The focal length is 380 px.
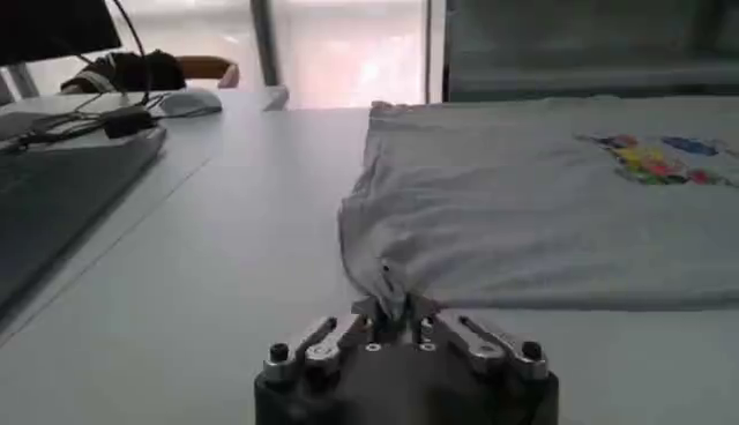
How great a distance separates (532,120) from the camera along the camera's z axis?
1.728 feet

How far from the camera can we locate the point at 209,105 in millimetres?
652

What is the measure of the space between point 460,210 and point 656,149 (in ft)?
0.89

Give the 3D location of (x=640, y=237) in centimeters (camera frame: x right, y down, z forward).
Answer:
(20.0, 1.5, 28.1)

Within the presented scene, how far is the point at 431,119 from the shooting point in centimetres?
54.8

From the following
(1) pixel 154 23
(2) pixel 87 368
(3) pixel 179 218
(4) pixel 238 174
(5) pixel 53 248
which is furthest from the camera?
(1) pixel 154 23

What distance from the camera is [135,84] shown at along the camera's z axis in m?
1.46

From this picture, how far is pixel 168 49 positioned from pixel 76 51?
1.15 meters

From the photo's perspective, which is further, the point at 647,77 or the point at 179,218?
the point at 647,77

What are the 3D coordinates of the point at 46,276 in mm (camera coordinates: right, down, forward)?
(-238, 44, 278)

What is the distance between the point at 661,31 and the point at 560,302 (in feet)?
5.24

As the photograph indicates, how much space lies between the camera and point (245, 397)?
7.37 inches

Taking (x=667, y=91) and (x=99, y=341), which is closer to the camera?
(x=99, y=341)

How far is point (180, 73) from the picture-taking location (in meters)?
1.55

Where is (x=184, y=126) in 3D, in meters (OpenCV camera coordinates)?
(-0.292, -0.142, 0.593)

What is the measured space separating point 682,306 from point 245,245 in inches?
11.71

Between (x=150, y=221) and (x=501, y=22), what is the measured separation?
138.9 centimetres

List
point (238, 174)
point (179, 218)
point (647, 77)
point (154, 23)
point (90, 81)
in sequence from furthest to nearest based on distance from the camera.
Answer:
1. point (154, 23)
2. point (90, 81)
3. point (647, 77)
4. point (238, 174)
5. point (179, 218)

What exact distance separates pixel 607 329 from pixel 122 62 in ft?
5.77

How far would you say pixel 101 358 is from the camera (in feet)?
0.70

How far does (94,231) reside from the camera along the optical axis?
0.33m

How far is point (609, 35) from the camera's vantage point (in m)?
1.35

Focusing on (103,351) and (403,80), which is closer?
(103,351)
